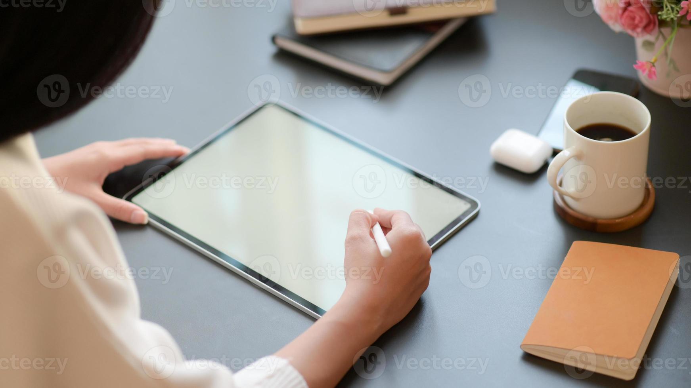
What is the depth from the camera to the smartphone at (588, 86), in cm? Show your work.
Opposite edges: (541, 139), (630, 77)
Actual size across the view ≈ 18.7 cm
Apparent size = √((630 - 541)² + (139 - 77)²) = 108 px
Focal length ≈ 650 px
Depth = focal length · actual size / apparent size = 650 · 18.7 / 108 = 112.5 cm
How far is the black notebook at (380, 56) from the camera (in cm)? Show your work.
Opposite edges: (272, 35), (453, 33)
Actual size across the view ≈ 35.6 cm
Apparent size = √((453 - 272)² + (35 - 33)²) = 181 px
Depth = focal length · actual size / apparent size = 650 · 35.6 / 181 = 127.8 cm
